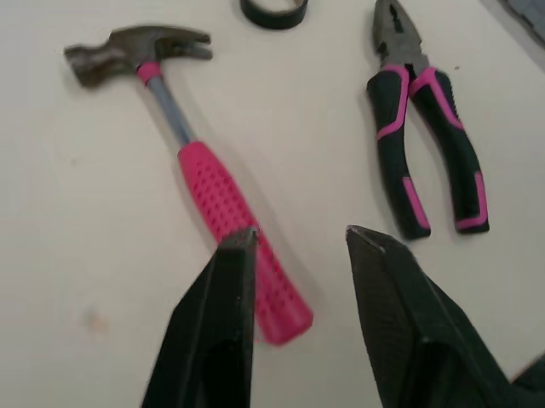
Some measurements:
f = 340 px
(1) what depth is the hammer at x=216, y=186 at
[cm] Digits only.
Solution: 16.3
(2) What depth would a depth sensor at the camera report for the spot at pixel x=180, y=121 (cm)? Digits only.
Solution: 17.8
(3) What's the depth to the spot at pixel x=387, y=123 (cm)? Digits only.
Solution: 18.2
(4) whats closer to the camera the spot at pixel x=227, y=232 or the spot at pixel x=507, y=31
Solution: spot at pixel x=227, y=232
